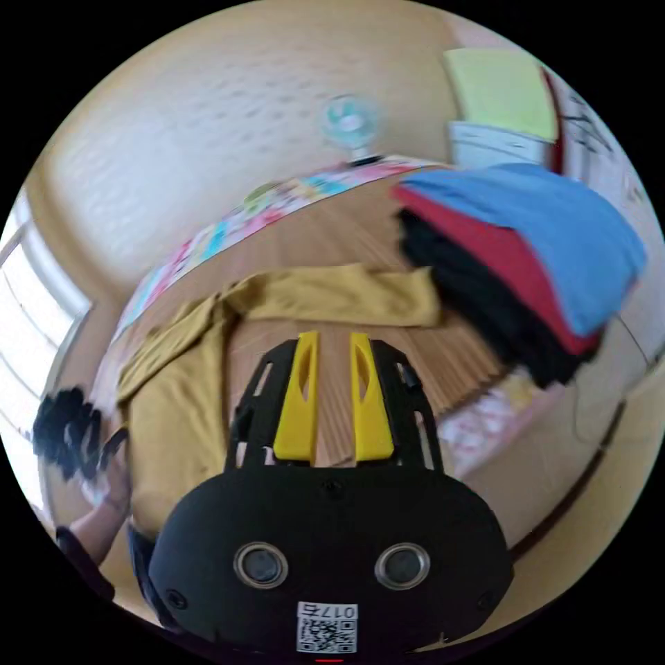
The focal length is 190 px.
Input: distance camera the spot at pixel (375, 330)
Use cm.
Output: 28.0
